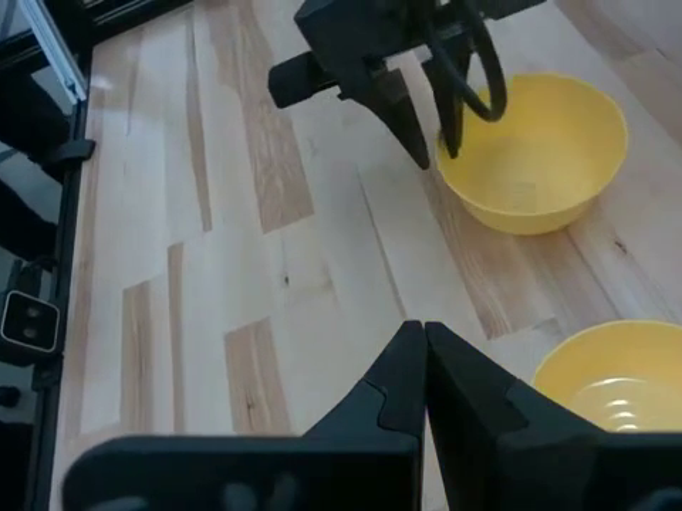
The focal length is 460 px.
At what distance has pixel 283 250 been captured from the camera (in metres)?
0.371

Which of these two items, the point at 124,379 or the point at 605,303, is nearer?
the point at 605,303

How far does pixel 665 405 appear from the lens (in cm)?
23.0

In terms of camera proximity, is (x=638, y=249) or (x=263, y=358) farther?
(x=263, y=358)

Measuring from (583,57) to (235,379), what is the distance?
1.224 ft

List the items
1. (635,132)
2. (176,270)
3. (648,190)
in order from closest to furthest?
(648,190) < (635,132) < (176,270)

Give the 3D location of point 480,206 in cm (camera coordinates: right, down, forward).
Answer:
(8.7, -3.0, 28.0)

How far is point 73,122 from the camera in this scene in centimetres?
55.9

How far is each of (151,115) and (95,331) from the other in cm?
24.6

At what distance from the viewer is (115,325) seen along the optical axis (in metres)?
0.390

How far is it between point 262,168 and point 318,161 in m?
0.055

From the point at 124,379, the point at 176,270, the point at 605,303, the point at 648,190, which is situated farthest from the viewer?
the point at 176,270

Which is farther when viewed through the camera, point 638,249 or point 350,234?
point 350,234

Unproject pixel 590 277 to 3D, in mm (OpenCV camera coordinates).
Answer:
(159, 14, 281)

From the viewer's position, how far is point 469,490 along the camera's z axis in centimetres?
6.9

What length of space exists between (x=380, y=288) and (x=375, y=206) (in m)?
0.071

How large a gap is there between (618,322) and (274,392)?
0.215 m

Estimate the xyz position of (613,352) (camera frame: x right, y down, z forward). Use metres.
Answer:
(0.142, 0.051, 0.229)

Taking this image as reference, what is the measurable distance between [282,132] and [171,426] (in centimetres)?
26.5

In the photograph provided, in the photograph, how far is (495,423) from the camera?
0.060m

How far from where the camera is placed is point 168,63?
1.830 feet

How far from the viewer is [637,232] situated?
0.285m

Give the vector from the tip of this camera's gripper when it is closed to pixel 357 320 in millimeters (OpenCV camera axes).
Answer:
(-8, 25, 213)

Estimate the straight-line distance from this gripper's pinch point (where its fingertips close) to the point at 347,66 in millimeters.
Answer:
207

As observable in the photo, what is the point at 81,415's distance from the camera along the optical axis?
35.8 cm

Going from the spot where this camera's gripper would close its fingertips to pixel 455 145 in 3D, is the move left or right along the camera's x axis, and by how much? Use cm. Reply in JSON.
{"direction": "right", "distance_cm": 5.7}

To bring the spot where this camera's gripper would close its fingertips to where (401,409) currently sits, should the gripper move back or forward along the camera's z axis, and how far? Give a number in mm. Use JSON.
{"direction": "back", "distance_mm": 43}
